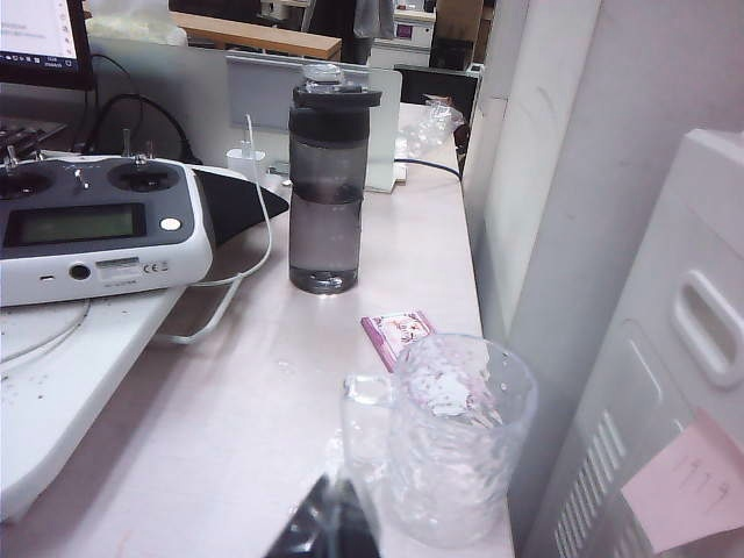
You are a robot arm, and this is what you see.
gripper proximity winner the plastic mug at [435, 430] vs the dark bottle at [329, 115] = plastic mug
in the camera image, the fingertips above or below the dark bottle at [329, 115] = below
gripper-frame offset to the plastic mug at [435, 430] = 3.5 cm to the right; 11.4 cm down; 13.0 cm forward
